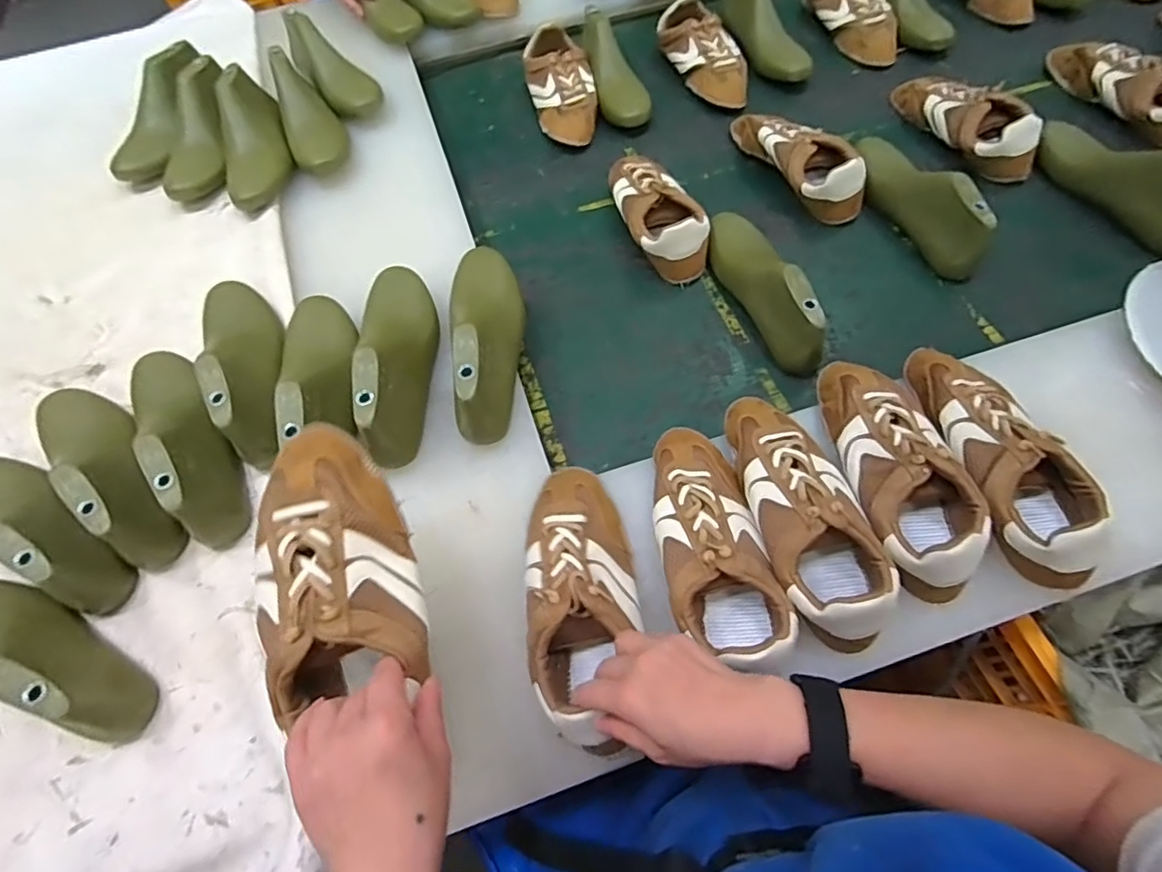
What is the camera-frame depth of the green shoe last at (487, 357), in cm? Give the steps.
Opposite edges: (487, 246), (487, 445)
Real size across the line of sight ≈ 20.8 cm
Size in the image = 445 - 246 = 199 px
Focal length ≈ 580 px
Distance from the camera = focal length · real size / size in the image = 580 · 20.8 / 199 = 60.6 cm
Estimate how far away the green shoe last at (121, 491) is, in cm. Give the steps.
Opposite edges: (63, 389), (149, 571)
Real size across the line of sight ≈ 19.7 cm
Size in the image = √((149 - 63)² + (571 - 389)²) = 201 px
Distance from the camera = focal length · real size / size in the image = 580 · 19.7 / 201 = 56.8 cm
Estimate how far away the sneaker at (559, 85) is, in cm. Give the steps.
Opposite edges: (545, 25), (580, 148)
Real size across the line of sight ≈ 19.9 cm
Size in the image = √((580 - 545)² + (148 - 25)²) = 128 px
Distance from the camera = focal length · real size / size in the image = 580 · 19.9 / 128 = 90.2 cm
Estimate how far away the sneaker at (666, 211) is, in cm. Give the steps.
Opposite edges: (617, 160), (702, 274)
Real size across the line of sight ≈ 18.7 cm
Size in the image = √((702 - 617)² + (274 - 160)²) = 142 px
Distance from the camera = focal length · real size / size in the image = 580 · 18.7 / 142 = 76.4 cm
